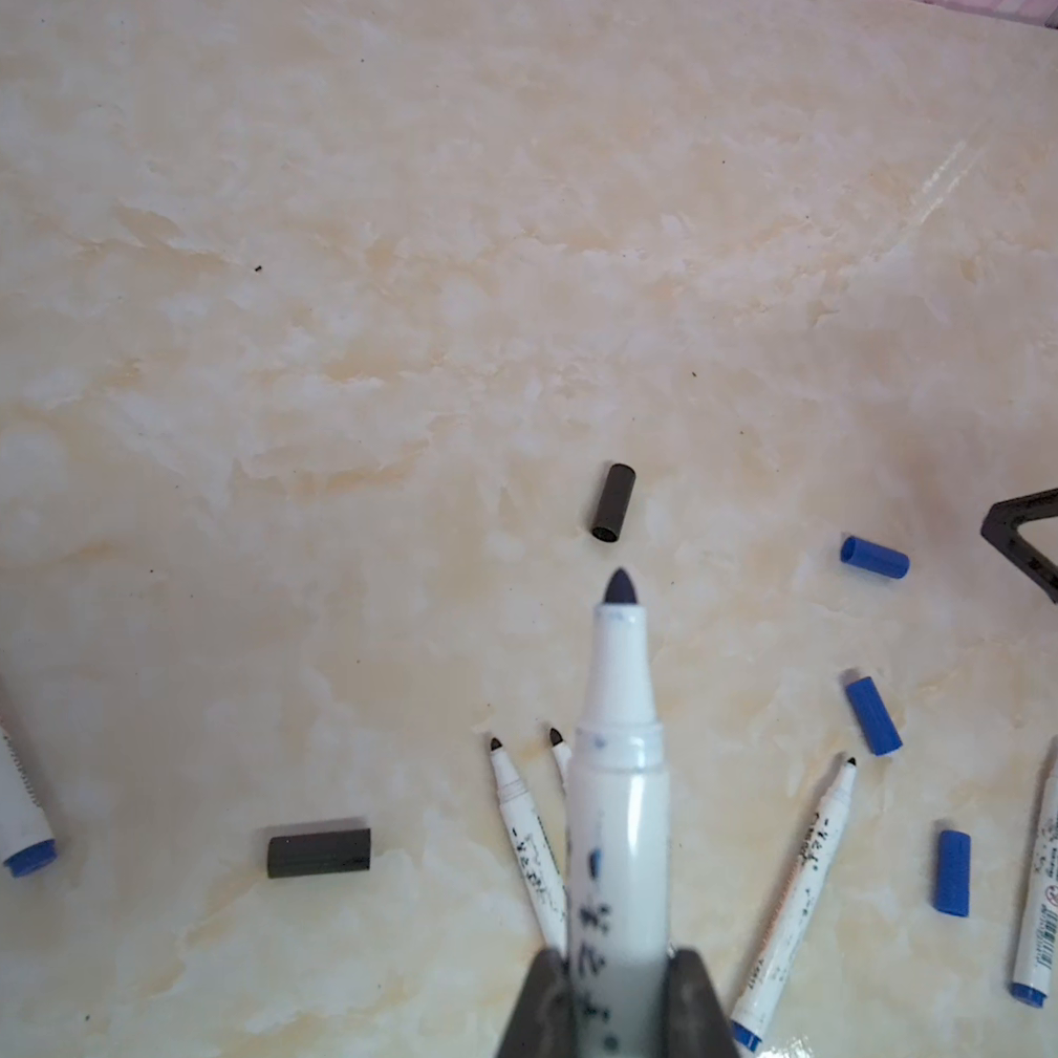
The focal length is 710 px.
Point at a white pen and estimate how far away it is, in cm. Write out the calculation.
Location: (621, 743)
Opposite edges: (569, 893), (667, 893)
Span in the image = 667 − 569 = 98 px
Actual span ≈ 1.1 cm
Depth = focal length × actual span / span in the image = 710 × 1.1 / 98 = 8.0 cm
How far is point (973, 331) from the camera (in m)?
0.464
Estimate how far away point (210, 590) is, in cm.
27.6
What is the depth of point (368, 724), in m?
0.278
